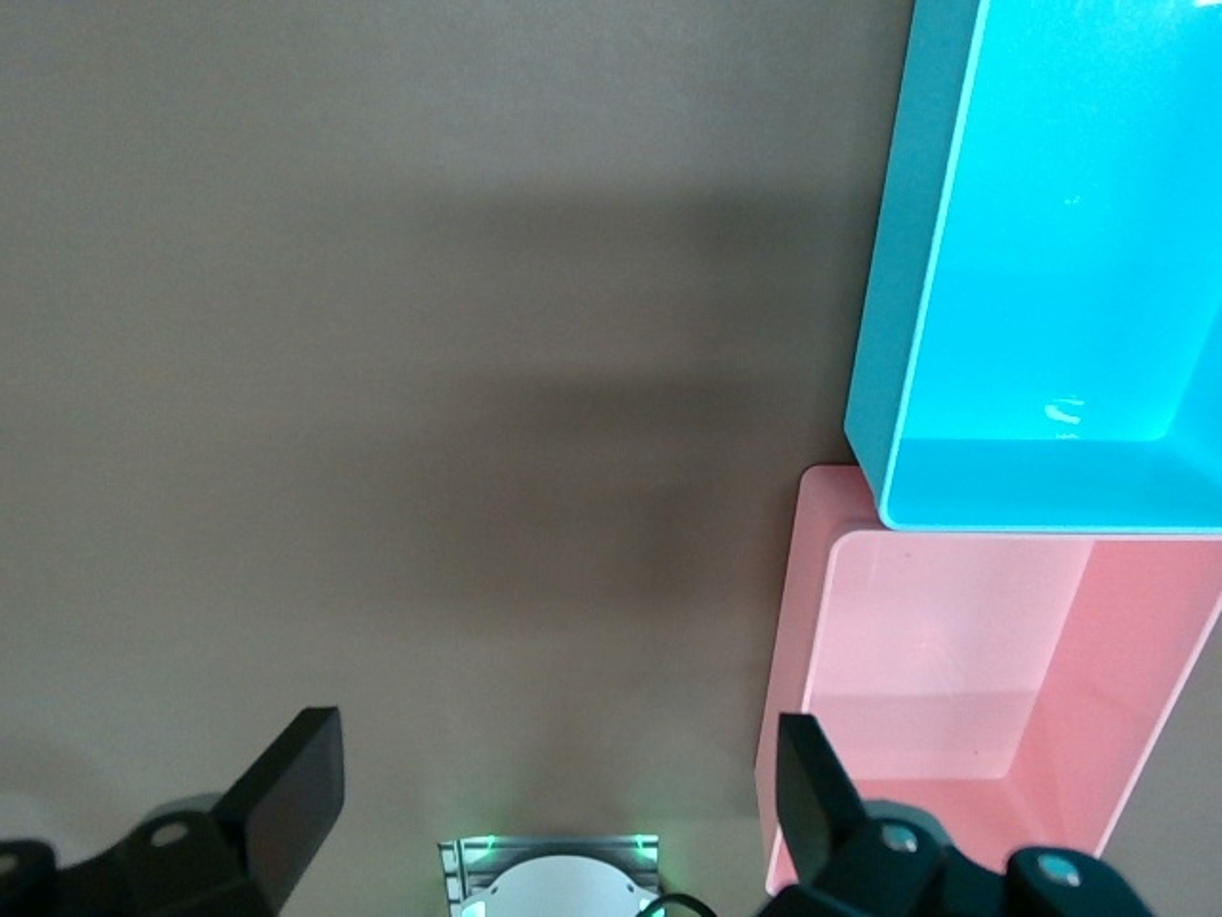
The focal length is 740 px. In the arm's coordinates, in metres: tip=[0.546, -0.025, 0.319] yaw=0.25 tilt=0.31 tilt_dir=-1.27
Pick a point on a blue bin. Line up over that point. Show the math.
Blue bin: pixel (1037, 392)
Going straight down, the gripper lands at: (584, 344)
Gap right in the picture ≈ 0.294 m
Gap up in the picture ≈ -0.035 m
Picture right, in the arm's axes = (cos(yaw), sin(yaw)) = (cos(0.25), sin(0.25)) = (0.969, 0.247)
Picture up, in the arm's axes = (-sin(yaw), cos(yaw)) = (-0.247, 0.969)
Move = gap right · picture right + gap up · picture up = 0.294 · (0.969, 0.247) + (-0.035) · (-0.247, 0.969) = (0.294, 0.039) m
Target = tip + move = (0.546, -0.025) + (0.294, 0.039) = (0.840, 0.014) m
Distance to move = √(0.294² + 0.039²) = 0.297 m
Lined up already (within 0.02 m)? 0.297 ≥ 0.02, so no
